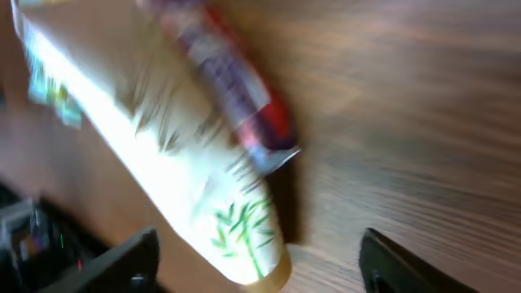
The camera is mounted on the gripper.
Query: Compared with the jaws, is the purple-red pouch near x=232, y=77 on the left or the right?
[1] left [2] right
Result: 1
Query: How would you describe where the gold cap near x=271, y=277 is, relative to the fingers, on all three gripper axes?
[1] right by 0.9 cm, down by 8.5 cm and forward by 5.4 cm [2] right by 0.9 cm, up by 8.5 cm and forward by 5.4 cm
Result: 1
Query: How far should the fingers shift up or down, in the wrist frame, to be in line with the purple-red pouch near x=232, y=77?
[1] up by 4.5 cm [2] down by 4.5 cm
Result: 1
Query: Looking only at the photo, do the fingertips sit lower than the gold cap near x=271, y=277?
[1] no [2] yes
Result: 1
